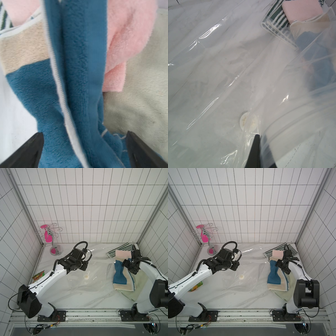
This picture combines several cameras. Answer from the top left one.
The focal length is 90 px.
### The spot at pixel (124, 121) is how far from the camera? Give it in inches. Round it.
6 inches from the camera.

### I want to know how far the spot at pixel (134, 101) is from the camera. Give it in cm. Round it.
About 15 centimetres from the camera.

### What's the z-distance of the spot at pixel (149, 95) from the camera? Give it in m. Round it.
Somewhere near 0.14 metres.

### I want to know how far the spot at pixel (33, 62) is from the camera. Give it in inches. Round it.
5 inches, roughly.

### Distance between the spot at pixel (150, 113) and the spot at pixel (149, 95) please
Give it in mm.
The distance is about 27 millimetres.

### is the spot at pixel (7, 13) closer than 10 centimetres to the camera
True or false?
false

